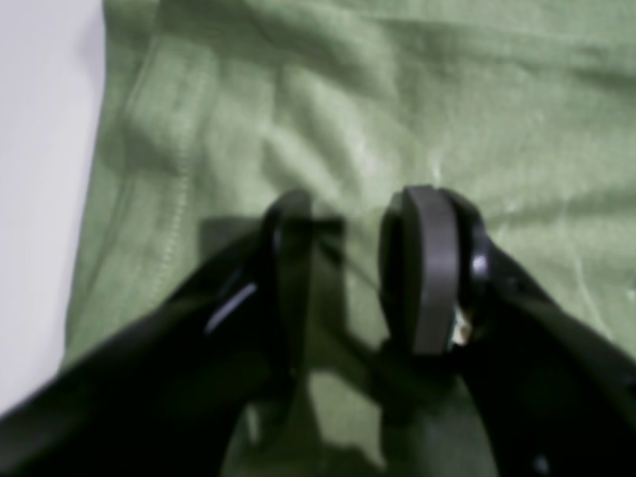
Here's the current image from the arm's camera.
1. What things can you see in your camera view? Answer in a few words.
Green fabric, a pale surface and dark gripper fingers.
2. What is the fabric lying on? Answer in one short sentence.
The fabric is lying on a pale, whitish surface.
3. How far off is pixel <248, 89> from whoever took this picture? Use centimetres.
14.4 centimetres
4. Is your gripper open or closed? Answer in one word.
Open
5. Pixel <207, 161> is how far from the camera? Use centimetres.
13.9 centimetres
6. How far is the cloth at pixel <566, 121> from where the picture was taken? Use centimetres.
12.5 centimetres
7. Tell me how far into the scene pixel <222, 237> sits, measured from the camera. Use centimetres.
13.4 centimetres
